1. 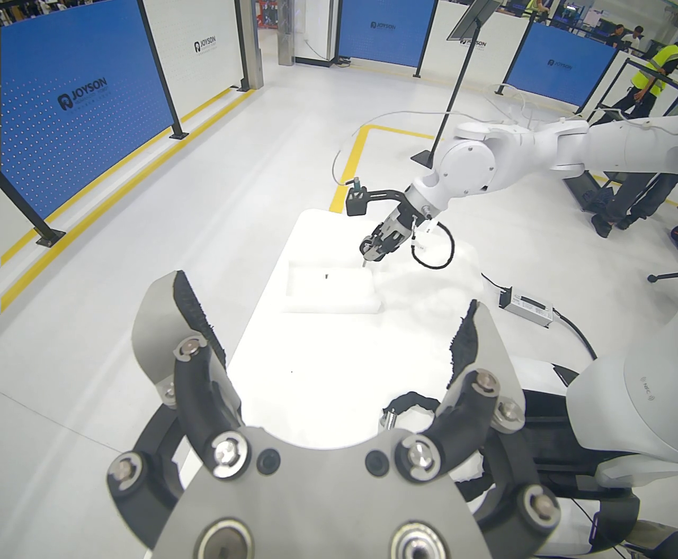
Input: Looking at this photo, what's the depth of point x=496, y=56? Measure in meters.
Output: 3.68 m
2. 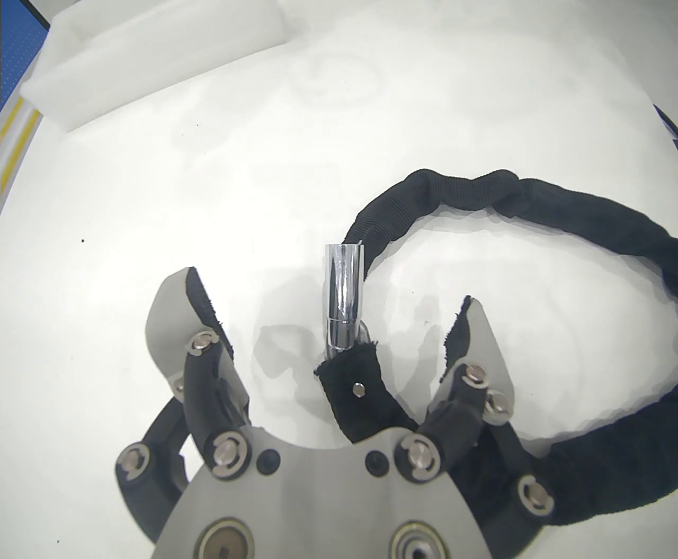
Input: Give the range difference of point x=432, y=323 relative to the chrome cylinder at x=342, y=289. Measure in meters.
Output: 0.02 m
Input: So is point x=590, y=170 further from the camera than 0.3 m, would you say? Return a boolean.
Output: false
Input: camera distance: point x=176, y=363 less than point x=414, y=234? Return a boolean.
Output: true
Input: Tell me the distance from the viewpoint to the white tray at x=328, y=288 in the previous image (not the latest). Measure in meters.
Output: 0.67 m
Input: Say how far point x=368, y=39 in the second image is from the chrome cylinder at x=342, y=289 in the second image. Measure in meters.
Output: 0.24 m
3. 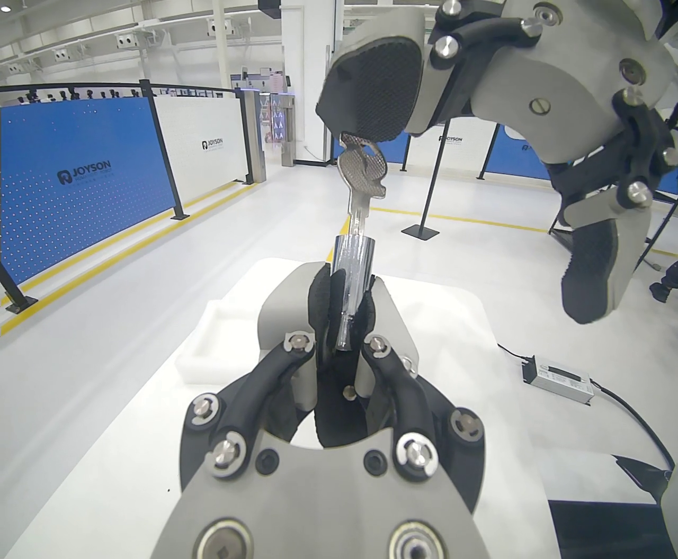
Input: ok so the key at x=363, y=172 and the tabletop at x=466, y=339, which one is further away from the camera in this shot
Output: the tabletop
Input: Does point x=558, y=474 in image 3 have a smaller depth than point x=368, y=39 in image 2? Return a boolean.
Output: false
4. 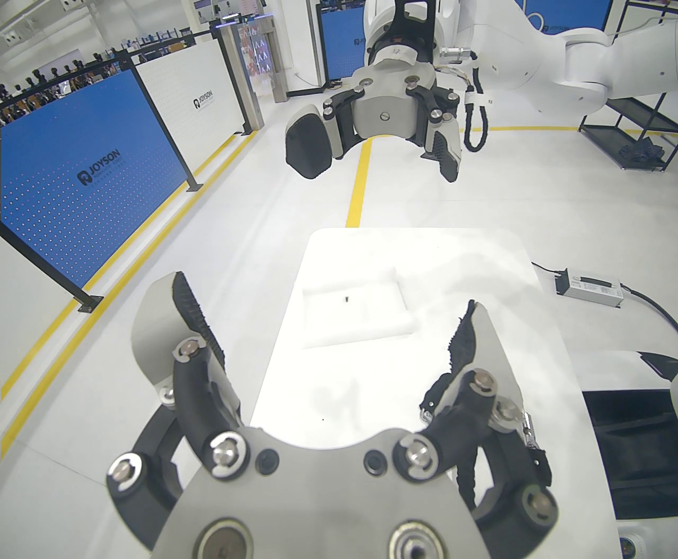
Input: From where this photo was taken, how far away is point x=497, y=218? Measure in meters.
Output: 1.67 m
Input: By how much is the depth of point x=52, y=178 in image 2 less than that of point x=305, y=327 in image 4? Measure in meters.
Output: 0.34 m
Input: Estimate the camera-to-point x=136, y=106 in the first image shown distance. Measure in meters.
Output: 1.91 m
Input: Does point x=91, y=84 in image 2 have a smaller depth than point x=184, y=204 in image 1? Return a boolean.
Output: true
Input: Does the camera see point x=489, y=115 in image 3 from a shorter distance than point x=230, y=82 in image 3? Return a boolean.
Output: true
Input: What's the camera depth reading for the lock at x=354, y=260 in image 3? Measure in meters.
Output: 0.11 m
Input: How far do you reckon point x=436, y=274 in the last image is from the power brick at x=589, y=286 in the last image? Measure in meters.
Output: 1.13 m
